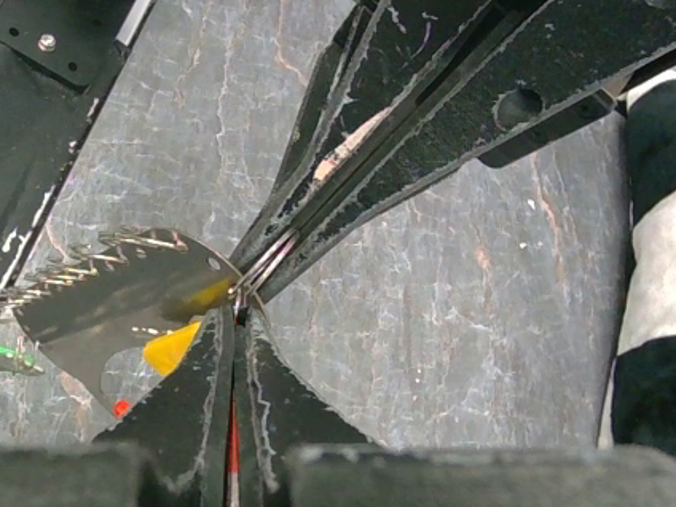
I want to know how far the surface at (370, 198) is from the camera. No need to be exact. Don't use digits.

One hundred fifty-three millimetres.

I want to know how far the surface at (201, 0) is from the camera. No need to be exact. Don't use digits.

Five hundred two millimetres.

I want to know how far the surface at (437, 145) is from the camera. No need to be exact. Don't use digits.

One hundred forty-six millimetres.

